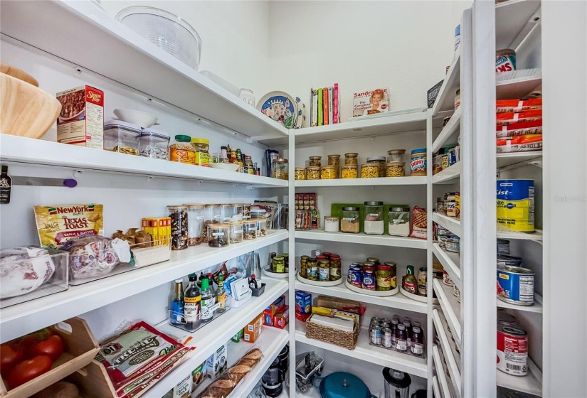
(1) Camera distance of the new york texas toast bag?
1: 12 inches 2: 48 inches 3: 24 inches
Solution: 3: 24 inches
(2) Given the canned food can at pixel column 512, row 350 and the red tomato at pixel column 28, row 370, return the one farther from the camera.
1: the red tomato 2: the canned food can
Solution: 2: the canned food can
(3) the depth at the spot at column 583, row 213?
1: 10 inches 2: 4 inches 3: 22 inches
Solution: 3: 22 inches
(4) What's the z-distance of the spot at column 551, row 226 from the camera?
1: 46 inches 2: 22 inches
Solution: 2: 22 inches
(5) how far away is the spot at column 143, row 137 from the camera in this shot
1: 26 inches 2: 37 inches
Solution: 1: 26 inches
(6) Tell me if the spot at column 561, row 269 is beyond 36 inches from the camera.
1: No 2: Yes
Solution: 1: No
